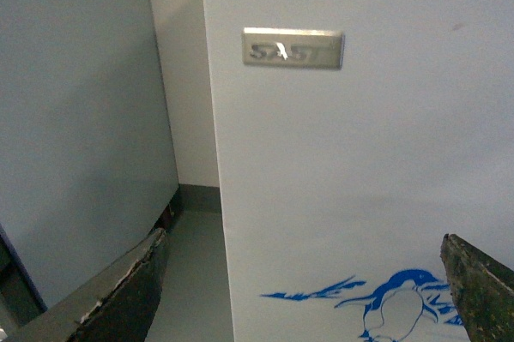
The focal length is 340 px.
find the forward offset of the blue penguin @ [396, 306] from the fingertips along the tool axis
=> 6.3 inches.
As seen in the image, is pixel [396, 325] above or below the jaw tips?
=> Below.
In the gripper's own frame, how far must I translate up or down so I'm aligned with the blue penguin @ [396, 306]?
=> 9.0 inches down.
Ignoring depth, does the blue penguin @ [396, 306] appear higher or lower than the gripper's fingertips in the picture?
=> Lower.
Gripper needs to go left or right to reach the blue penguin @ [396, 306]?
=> Right.
